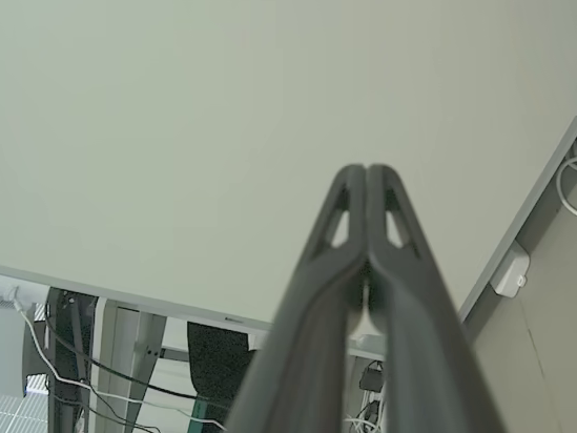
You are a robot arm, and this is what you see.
**Of the spot at pixel <135, 406> and the spot at pixel <433, 186>, which lies nearer to the camera? Tell me briefly.**
The spot at pixel <433, 186> is closer to the camera.

**Of the spot at pixel <559, 116> and the spot at pixel <89, 300>, which lies nearer to the camera? Tell me briefly.**
The spot at pixel <559, 116> is closer to the camera.

**Of the spot at pixel <16, 150> and the spot at pixel <244, 45>, which lies nearer to the camera? Tell me briefly.**
The spot at pixel <244, 45> is closer to the camera.

**Depth to the spot at pixel <432, 49>, please. Answer in m. Tell me briefly.**
Depth: 0.689m.

**The spot at pixel <89, 300> is how far from the spot at pixel <433, 186> in m? Tell me briefly.**
approx 0.727m

